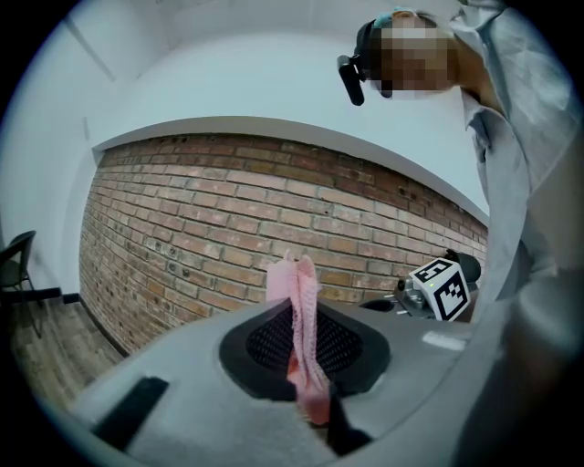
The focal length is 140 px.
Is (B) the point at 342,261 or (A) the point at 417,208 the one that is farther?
(A) the point at 417,208

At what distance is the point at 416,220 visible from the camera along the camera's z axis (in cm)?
51.3

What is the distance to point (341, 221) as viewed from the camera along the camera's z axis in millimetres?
496

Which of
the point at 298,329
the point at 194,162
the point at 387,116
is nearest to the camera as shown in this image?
the point at 298,329

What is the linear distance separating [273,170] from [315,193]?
0.188 meters

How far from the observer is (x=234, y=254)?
18.35 inches

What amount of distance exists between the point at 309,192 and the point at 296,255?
23.7cm

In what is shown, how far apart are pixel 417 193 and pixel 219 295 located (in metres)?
0.974

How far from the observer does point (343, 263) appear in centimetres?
47.8

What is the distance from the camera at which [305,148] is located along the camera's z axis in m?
0.521

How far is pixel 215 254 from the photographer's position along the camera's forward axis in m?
0.462

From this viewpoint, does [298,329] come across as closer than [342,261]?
Yes

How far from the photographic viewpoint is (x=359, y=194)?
51.0 centimetres

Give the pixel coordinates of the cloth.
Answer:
(298, 300)

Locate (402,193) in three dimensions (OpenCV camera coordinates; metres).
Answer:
(0.491, -0.174, 0.522)

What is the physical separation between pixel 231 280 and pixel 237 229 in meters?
0.188

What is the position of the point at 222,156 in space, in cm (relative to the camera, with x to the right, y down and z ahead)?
(-31.1, -32.4, 50.7)

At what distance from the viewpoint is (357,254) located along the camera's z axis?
0.484m
